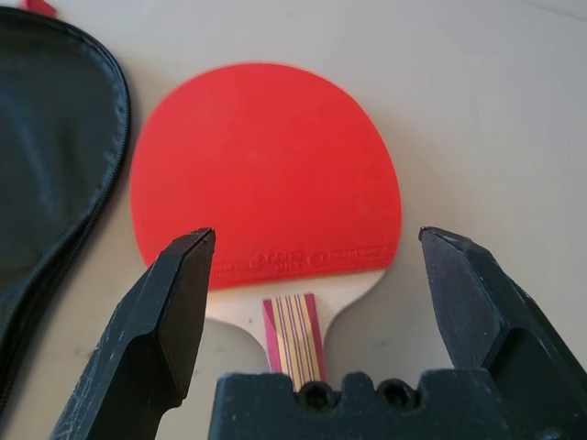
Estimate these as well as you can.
Which is the closer of the two, pixel 552,408 or pixel 398,253?
[A] pixel 552,408
[B] pixel 398,253

A

I'd like the distance from the camera to pixel 149,341.
[A] 8 centimetres
[B] 22 centimetres
[C] 13 centimetres

A

Give me the direct distance from pixel 317,355 to pixel 522,396.
[A] 2 centimetres
[B] 9 centimetres
[C] 4 centimetres

B

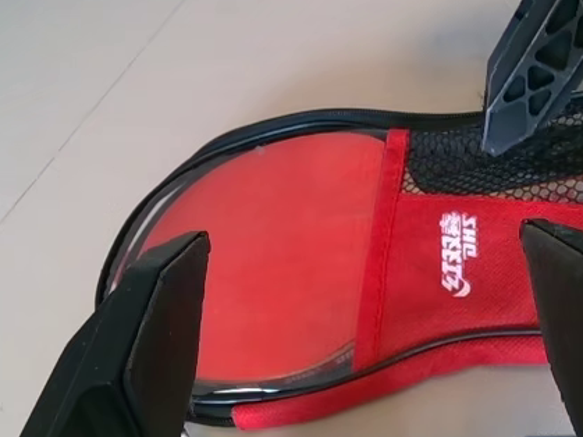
Which is the closer of the two, pixel 77,429 or pixel 52,88?
[A] pixel 77,429
[B] pixel 52,88

A

I'd like the distance from the camera to pixel 340,153.
[A] 31 centimetres
[B] 20 centimetres
[C] 13 centimetres

A

Give me the direct distance from pixel 52,88 to pixel 77,429.
[A] 56 centimetres
[B] 27 centimetres
[C] 13 centimetres

A

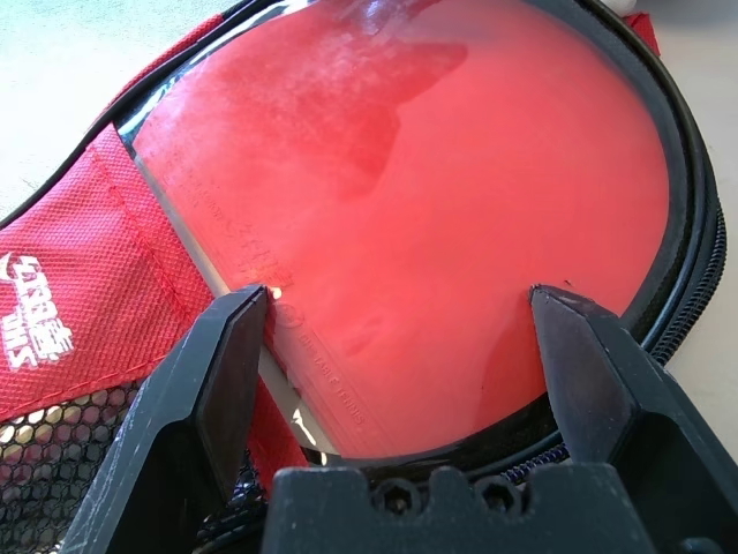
Which is the closer of the two, pixel 611,371 or pixel 514,139?
[A] pixel 611,371
[B] pixel 514,139

A

I'd like the distance from the camera to pixel 299,297.
[A] 12 centimetres
[B] 17 centimetres

A

Give me the direct distance from pixel 611,371 to pixel 514,139.
[A] 24 centimetres
[B] 14 centimetres
[C] 8 centimetres

C

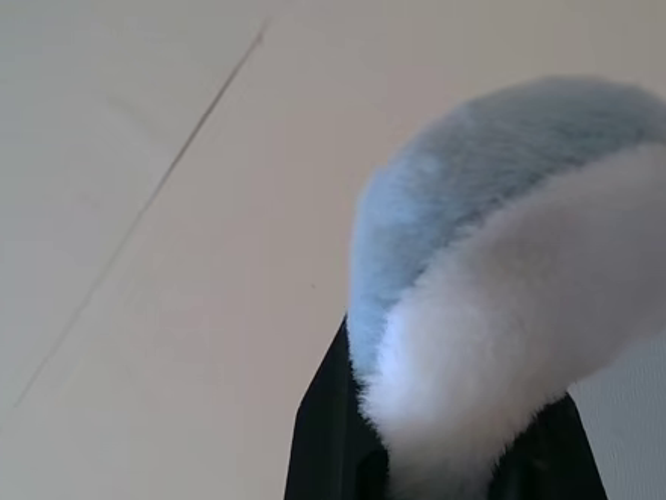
I'd like the distance from the camera to pixel 553,423.
[A] 25 centimetres
[B] 15 centimetres
[C] 9 centimetres

C

Give me the direct distance from pixel 553,423 to pixel 374,434. Use centimeters. Roughly is fine.

3 centimetres.

